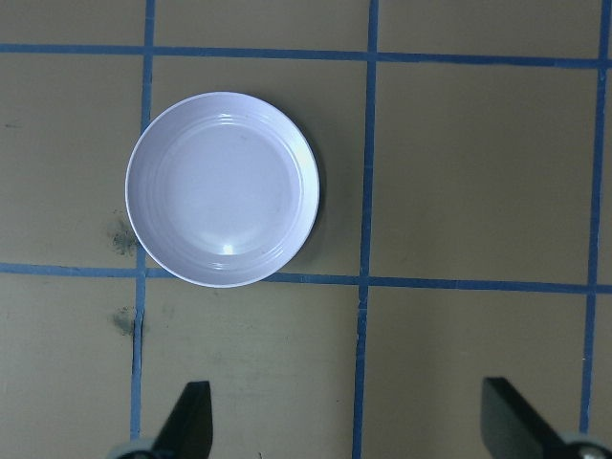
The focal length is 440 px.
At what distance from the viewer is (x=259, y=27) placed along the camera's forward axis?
470 millimetres

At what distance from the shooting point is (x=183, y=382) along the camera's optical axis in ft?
1.558

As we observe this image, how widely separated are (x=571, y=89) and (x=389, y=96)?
19.0cm

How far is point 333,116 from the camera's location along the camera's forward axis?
469mm

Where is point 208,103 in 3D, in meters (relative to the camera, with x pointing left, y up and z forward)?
(0.105, 0.126, 0.452)

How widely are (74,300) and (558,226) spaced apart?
523mm

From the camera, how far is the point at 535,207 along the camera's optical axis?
0.464 meters

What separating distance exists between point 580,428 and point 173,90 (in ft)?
1.845

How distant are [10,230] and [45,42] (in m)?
0.208

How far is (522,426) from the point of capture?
0.116m

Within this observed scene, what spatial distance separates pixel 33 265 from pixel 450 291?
0.449 meters

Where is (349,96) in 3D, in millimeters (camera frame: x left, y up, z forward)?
(-40, 138, 468)

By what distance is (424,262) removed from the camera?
1.534ft

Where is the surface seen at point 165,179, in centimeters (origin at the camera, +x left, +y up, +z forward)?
(15.4, 5.0, 46.7)

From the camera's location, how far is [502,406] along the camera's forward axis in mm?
129

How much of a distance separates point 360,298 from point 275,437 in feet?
0.571

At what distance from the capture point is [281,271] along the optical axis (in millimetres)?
471

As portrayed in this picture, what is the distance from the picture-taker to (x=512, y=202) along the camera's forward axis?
0.465 metres
